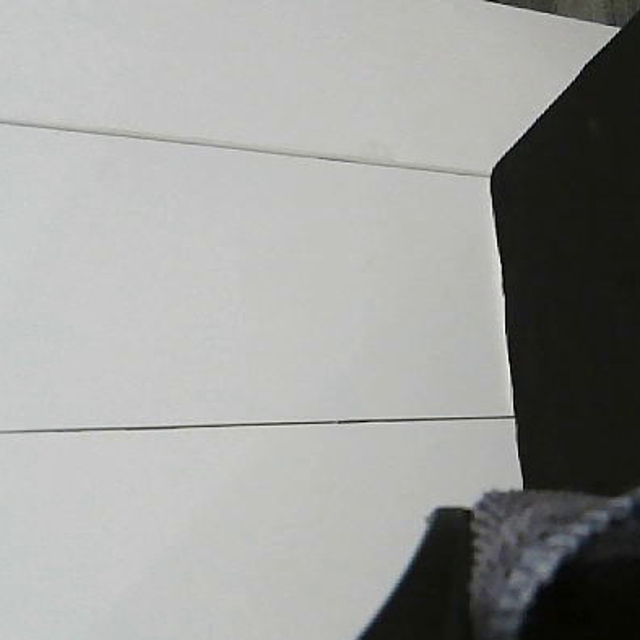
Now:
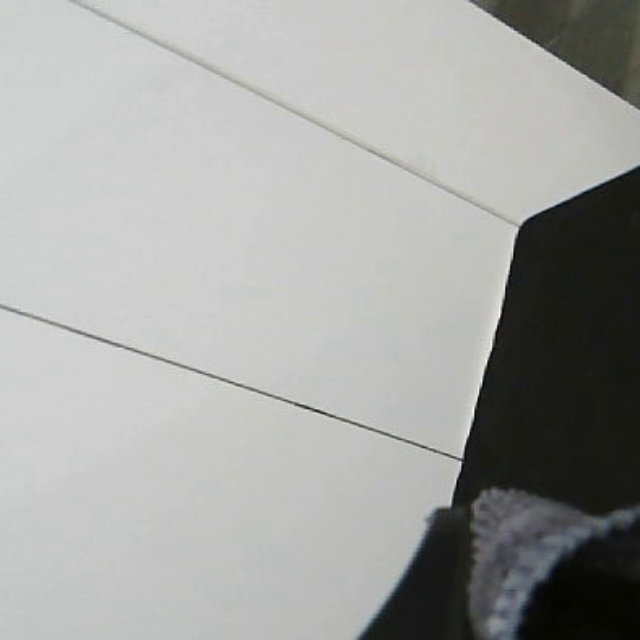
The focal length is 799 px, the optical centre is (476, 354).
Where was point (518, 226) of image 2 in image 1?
[489, 176]
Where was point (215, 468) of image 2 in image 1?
[288, 507]
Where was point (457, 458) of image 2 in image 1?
[509, 417]
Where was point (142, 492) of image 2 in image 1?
[230, 552]
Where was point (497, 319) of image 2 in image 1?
[500, 272]
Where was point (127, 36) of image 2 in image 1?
[55, 138]
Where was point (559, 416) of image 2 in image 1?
[587, 343]
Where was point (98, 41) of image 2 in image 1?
[31, 153]
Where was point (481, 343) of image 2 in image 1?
[493, 301]
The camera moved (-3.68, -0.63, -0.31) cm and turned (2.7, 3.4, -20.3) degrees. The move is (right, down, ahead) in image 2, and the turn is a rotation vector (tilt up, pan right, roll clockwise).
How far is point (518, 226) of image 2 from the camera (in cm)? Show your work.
In image 1: (489, 176)
Lens distortion: small
With the camera's turn undone = (489, 176) rotated by (-2.7, -3.4, 20.3) degrees = (496, 222)
Parallax in x = 496 - 518 = -22 px
Pixels from centre = 496 - 476 = 20 px
Depth = (focal length * move right - pixels from centre * move ahead) / parallax = (799 * (-3.68) - 20 * (-0.31)) / (-22) = (-2940.32 - (-6.2)) / (-22) = -2934.12 / (-22) = 133.4 cm
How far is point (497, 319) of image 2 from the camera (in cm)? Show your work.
In image 1: (500, 272)
Lens distortion: small
With the camera's turn undone = (500, 272) rotated by (-2.7, -3.4, 20.3) degrees = (474, 314)
Parallax in x = 474 - 497 = -23 px
Pixels from centre = 474 - 476 = -2 px
Depth = (focal length * move right - pixels from centre * move ahead) / parallax = (799 * (-3.68) - (-2) * (-0.31)) / (-23) = (-2940.32 - 0.62) / (-23) = -2940.94 / (-23) = 127.9 cm
